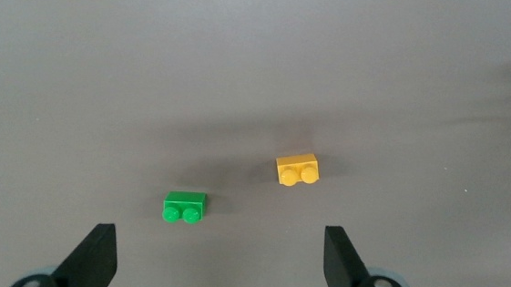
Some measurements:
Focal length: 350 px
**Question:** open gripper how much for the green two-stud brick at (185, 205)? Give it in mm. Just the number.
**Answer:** 65

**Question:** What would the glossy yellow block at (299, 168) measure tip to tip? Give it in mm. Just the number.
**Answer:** 61

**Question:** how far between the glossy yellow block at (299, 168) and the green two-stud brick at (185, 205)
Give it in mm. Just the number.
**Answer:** 190

